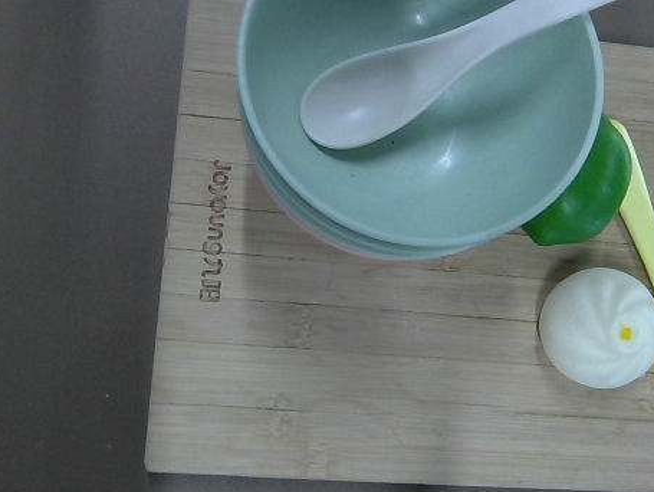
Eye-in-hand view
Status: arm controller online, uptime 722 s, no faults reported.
I'd like the distance from the camera to the spot at <299, 166>. (in metres) The estimated depth of the spot at <299, 166> from the camera is 0.271 meters.
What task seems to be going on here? It looks like kitchenware and food-like items are being handled or sorted, though no action is clearly under way.
Can you tell if the wooden board located at <308, 317> is more than 0.26 meters away from the camera? Yes
I want to know how far the spot at <528, 258> is from the wooden board located at <308, 317>. (in metres) The spot at <528, 258> and the wooden board located at <308, 317> are 0.121 meters apart.
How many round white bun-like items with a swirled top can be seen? There is one round white bun-like item with a swirled top.
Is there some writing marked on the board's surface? Yes, there is writing marked on the board near its left side.
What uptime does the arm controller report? The arm controller reports an uptime of 722 s.
